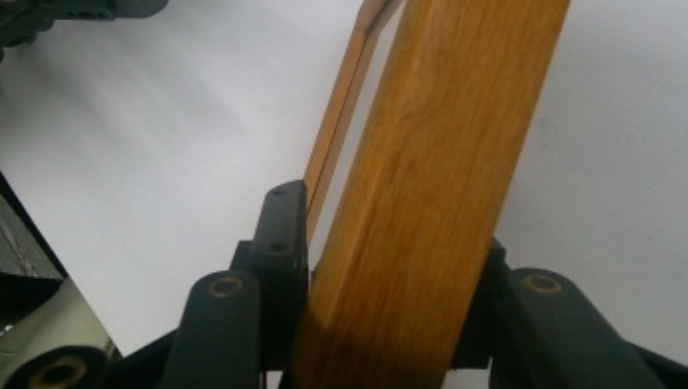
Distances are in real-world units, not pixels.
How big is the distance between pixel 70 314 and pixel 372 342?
34.4 cm

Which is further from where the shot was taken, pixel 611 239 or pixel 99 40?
pixel 99 40

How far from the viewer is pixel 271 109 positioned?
0.20 m

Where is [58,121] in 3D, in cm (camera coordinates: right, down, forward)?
(-16.0, -4.1, 22.9)

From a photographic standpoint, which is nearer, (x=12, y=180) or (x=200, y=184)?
(x=200, y=184)

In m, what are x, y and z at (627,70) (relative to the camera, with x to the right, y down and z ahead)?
(0.101, -0.045, 0.157)

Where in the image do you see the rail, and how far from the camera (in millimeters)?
[435,172], 63 millimeters

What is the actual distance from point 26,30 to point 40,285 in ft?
1.21

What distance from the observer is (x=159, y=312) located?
0.658 feet

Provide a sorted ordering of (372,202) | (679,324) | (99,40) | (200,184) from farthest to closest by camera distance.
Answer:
(99,40) → (200,184) → (679,324) → (372,202)

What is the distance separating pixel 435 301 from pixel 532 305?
0.051 ft

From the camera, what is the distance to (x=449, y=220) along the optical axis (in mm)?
64

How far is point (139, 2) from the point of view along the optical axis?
0.15 m

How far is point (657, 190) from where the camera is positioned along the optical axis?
0.15m

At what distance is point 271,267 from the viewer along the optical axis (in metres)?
0.08

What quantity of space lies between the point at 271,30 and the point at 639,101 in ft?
0.49

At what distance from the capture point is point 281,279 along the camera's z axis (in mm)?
76

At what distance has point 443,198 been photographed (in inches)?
2.49
